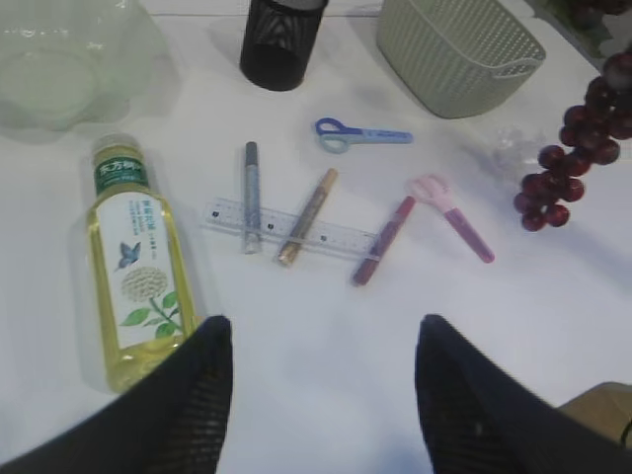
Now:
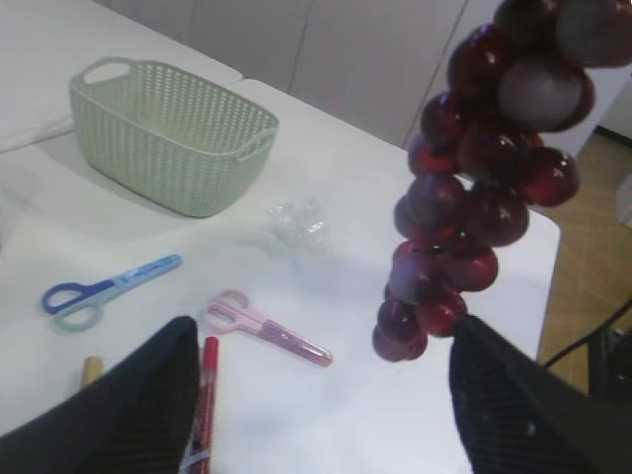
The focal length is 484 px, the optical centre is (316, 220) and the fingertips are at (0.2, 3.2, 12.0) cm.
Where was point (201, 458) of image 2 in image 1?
[374, 259]
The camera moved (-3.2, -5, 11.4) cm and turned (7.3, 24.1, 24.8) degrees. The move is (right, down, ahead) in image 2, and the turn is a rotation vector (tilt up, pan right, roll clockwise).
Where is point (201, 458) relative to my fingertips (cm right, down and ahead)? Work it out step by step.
Match in image 1: (374, 259)
Lens distortion: small
With the camera's turn undone = (374, 259) rotated by (-7.3, -24.1, -24.8) degrees = (197, 339)
Disparity in y = 339 - 458 = -119 px
Pixels from centre = 339 - 220 = 119 px
Depth = (focal length * move down - pixels from centre * move ahead) / disparity = (484 * (-5) - 119 * 11.4) / (-119) = (-2420 - 1356.6) / (-119) = -3776.6 / (-119) = 31.7 cm
Right of the camera ≈ -7.4 cm
Down from the camera ≈ 15.5 cm
From the fingertips = (right, down, depth) - fingertips = (-7.4, 15.5, 31.7) - (0.2, 3.2, 12.0) = (-7.6, 12.3, 19.7) cm
Between the fingers? no
